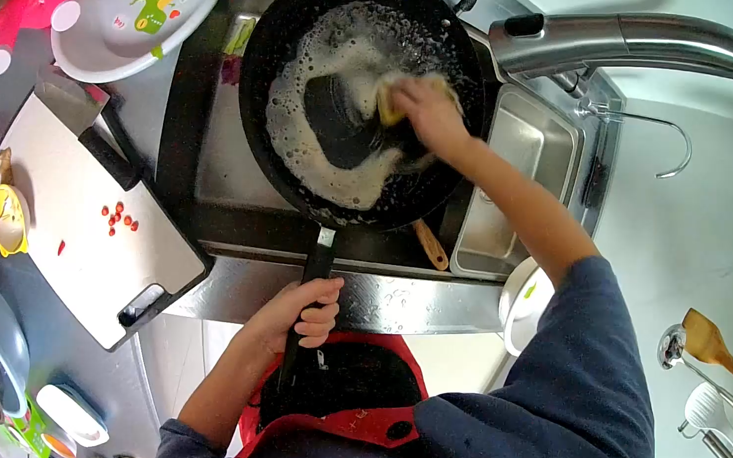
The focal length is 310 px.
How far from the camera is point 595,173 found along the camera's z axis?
1.734 ft

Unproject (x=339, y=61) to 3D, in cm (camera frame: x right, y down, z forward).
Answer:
(-3.6, -24.1, 38.9)

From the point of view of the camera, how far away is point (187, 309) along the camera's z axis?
447 mm

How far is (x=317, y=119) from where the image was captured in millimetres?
405

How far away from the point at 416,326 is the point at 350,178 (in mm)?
275

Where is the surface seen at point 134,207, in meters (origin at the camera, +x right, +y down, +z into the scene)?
(-0.283, -0.031, 0.294)

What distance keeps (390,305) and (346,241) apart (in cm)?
15.7

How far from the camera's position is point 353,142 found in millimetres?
438

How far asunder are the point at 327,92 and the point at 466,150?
20.7 centimetres

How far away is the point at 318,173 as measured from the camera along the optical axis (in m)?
0.411

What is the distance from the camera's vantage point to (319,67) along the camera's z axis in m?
0.378

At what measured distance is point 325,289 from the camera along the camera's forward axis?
327 mm

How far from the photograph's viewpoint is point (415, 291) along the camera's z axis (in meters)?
0.488

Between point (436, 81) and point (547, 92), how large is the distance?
246 mm

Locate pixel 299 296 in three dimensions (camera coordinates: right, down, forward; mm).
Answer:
(-72, 72, 316)

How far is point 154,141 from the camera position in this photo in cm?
29.8
